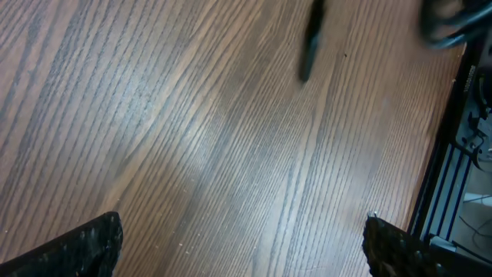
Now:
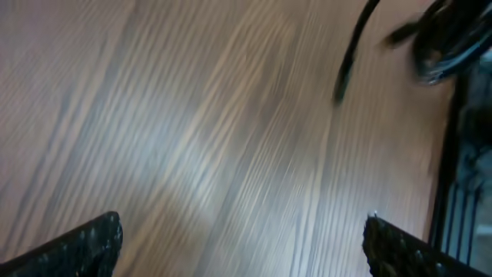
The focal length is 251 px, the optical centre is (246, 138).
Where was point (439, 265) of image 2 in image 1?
on the gripper
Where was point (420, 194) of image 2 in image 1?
[416, 153]
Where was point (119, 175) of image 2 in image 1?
[100, 114]
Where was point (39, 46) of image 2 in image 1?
out of view
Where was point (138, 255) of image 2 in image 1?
[123, 197]
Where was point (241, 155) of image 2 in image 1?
[234, 101]
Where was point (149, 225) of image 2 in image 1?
[134, 168]
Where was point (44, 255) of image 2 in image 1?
on the gripper
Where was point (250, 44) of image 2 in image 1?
out of view
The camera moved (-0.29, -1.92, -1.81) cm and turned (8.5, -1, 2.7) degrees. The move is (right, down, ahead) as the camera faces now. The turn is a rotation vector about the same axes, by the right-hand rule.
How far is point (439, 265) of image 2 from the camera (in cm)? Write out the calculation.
In image 1: it moves with the camera, so can't triangulate
Depth by eye ≈ 6.1 cm
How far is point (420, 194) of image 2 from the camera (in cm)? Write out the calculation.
In image 1: (416, 153)
Lens distortion: small
Corrected for the turn = (416, 153) rotated by (-8.5, 1, -2.7) degrees = (427, 183)
Parallax in y = 183 - 194 = -11 px
Pixels from centre = 183 - 138 = 45 px
Depth = (focal length · move down - pixels from centre · move ahead) / parallax = (251 · (-1.92) - 45 · (-1.81)) / (-11) = (-481.92 - (-81.45)) / (-11) = -400.47 / (-11) = 36.4 cm
